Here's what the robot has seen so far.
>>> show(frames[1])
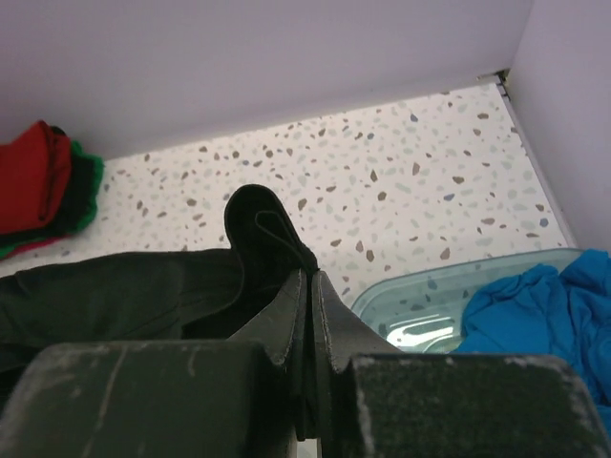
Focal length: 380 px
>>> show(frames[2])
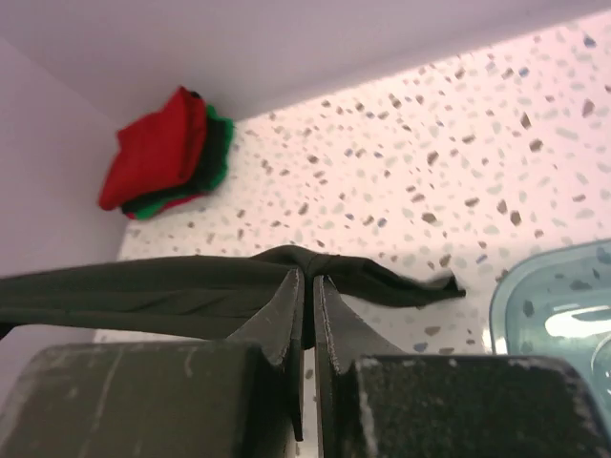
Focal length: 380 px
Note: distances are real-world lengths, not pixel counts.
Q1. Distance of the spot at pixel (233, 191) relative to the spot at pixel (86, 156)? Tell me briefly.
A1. Straight line: 39.4 centimeters.

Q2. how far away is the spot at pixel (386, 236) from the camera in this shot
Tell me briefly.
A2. 56.6 centimeters or so.

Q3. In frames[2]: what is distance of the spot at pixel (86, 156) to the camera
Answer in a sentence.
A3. I'd estimate 86.8 centimeters.

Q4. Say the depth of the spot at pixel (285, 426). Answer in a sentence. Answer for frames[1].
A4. That's 6.3 centimeters.

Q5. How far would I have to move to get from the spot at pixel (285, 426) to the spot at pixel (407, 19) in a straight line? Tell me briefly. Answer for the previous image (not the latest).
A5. Approximately 69.6 centimeters.

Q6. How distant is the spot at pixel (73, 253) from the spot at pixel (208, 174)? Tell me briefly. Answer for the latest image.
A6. Around 36.4 centimeters, point to point.

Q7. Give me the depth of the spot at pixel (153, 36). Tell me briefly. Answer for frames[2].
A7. Looks like 68.7 centimeters.

